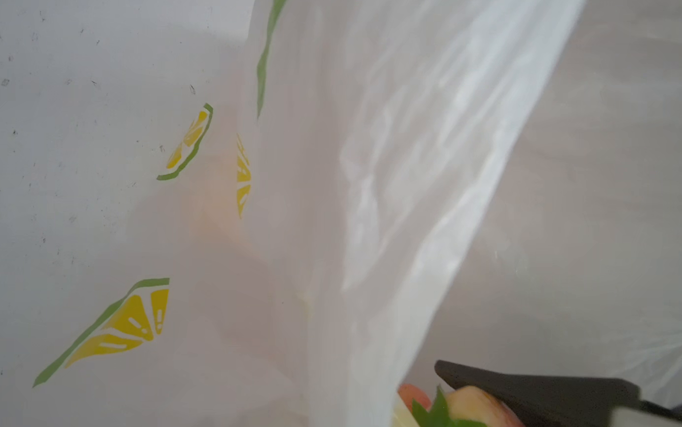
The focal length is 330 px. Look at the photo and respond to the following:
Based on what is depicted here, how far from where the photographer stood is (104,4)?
0.990 ft

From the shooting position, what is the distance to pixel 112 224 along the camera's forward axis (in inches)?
9.06

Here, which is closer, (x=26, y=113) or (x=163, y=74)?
(x=26, y=113)

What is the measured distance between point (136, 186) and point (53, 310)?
0.315ft

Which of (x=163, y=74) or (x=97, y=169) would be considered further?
(x=163, y=74)

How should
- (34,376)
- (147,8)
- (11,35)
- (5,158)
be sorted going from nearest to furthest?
(34,376), (5,158), (11,35), (147,8)

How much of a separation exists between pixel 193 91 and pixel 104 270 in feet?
0.559

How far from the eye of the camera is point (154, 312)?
21.8 centimetres

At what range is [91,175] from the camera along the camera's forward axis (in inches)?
9.32

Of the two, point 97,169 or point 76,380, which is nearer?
point 76,380

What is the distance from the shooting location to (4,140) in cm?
22.2

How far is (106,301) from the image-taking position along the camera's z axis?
210mm

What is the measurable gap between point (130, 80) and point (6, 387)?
0.754ft

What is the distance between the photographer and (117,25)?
298 millimetres

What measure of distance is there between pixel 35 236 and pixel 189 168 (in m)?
0.113

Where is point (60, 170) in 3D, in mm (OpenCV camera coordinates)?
(-208, -30, 229)

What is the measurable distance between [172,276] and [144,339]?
1.68 inches

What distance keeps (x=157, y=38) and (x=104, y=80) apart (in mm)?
70

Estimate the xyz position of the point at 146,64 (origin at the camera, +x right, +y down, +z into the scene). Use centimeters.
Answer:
(-18.0, -12.9, 29.4)

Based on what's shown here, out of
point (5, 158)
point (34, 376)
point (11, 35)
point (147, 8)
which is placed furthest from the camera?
point (147, 8)

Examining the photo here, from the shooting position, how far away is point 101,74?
27.2 cm

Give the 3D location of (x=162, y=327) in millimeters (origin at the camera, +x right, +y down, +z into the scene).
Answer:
(-122, 73, 216)

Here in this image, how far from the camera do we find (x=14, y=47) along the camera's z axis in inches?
9.87
